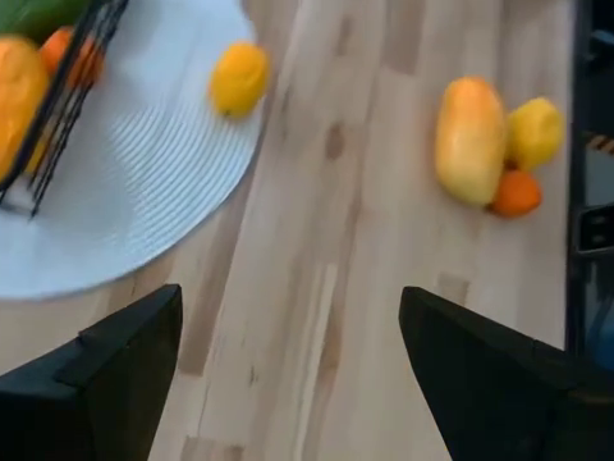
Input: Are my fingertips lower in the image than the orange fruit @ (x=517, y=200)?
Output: Yes.
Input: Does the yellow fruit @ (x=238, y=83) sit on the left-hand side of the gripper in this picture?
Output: Yes
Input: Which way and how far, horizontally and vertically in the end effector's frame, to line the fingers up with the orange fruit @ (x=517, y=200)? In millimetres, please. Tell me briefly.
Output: Move 218 mm right and 42 mm down.
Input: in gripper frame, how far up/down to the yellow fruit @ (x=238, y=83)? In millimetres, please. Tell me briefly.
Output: Shift 55 mm up.
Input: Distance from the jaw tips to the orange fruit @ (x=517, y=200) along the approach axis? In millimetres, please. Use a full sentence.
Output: The forward distance from the fingertips along the gripper's pointing direction to the orange fruit @ (x=517, y=200) is 262 mm.
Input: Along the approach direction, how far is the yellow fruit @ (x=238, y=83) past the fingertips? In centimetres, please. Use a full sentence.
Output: The remaining forward travel before the fingers are even with the yellow fruit @ (x=238, y=83) is 25.2 cm.
